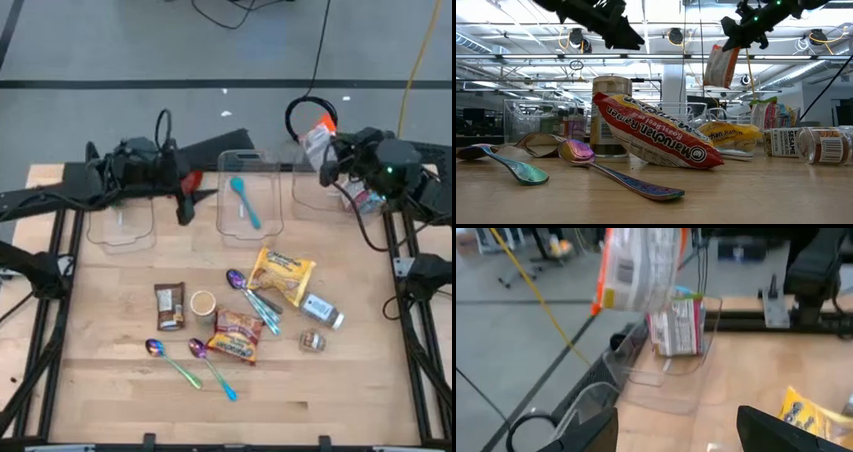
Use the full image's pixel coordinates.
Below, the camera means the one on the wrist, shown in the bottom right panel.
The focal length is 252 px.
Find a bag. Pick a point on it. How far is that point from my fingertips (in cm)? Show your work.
Where the fingertips would meet: at (675, 414), depth ≈ 11.0 cm
Bag: at (635, 266), depth ≈ 30.2 cm
Forward = object depth - fingertip depth = 30.2 - 11.0 = 19.2 cm
Right of the fingertips ≈ -3.1 cm
Down from the fingertips ≈ -14.4 cm
Distance = sqrt(forward^2 + right^2 + down^2) = sqrt(19.2^2 + (-3.1)^2 + (-14.4)^2) = 24.2 cm
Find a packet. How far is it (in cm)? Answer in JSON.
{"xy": [678, 325], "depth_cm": 50.0}
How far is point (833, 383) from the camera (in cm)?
44.3
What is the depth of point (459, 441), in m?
1.587
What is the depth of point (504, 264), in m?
4.296
